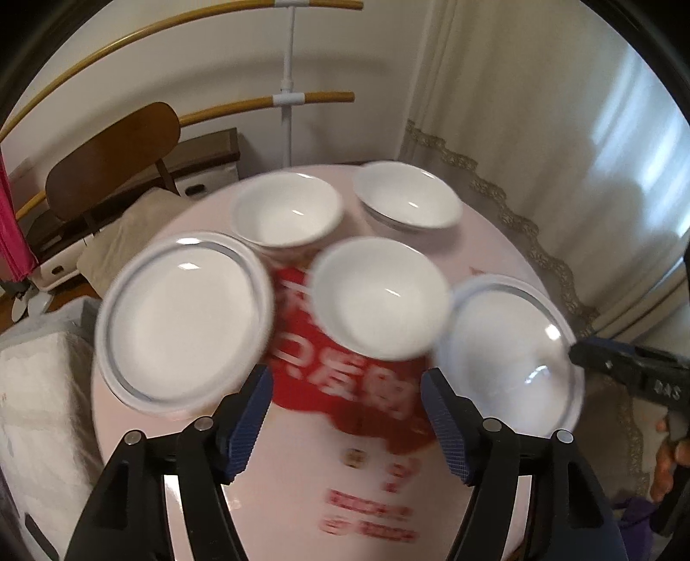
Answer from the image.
Question: From the camera's point of view, is the white pole stand seen at (287,86) or the round pink table seen at (302,453) farther away?
Answer: white pole stand

Question: Could you figure out which of the spot at (513,316) and the spot at (158,167) is farther away?
Answer: spot at (158,167)

Question: From the camera, how far is the spot at (502,266)? Use inches.
Answer: 14.0

Question: In terms of distance to the camera, which is greater: the spot at (541,135) or the spot at (420,285)?
Answer: spot at (541,135)

Question: Find the distance between the bowl seen at (380,298) and the camera. Use inches.
Answer: 10.2

Question: Say how far the round pink table seen at (302,453) is from the bowl seen at (380,298). Use inches.
Answer: 6.4

